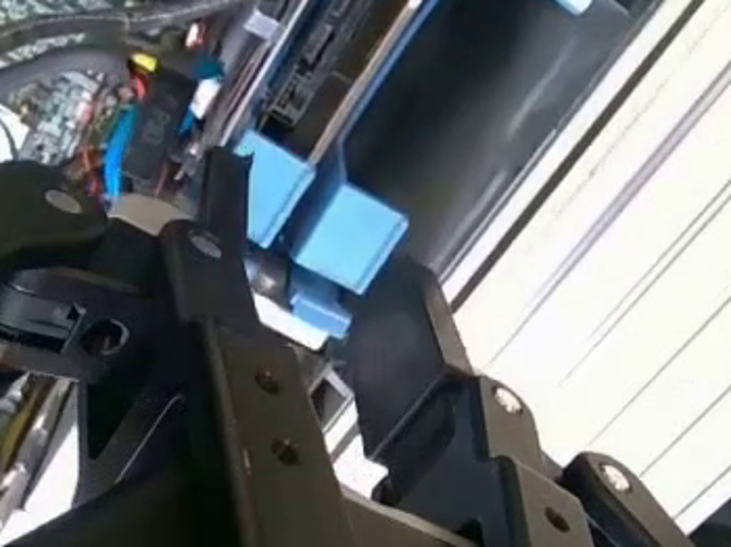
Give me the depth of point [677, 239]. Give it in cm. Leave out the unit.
40
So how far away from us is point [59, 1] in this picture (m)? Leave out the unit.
0.32
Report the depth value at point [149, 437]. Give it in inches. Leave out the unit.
4
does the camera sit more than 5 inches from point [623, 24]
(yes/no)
Yes.
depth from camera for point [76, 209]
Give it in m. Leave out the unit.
0.10
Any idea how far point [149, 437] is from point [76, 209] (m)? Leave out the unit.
0.03
